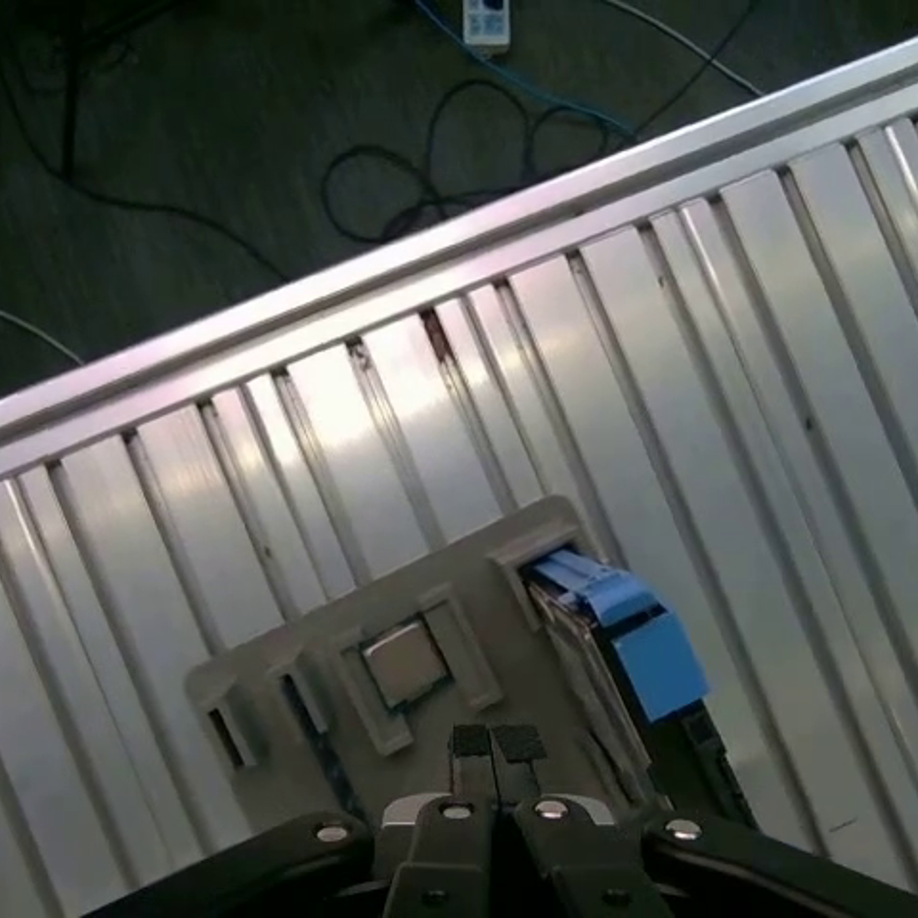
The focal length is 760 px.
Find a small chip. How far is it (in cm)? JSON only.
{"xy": [404, 662], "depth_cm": 35.8}
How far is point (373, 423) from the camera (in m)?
0.379
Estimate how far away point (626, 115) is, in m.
1.252
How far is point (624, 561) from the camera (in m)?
0.381
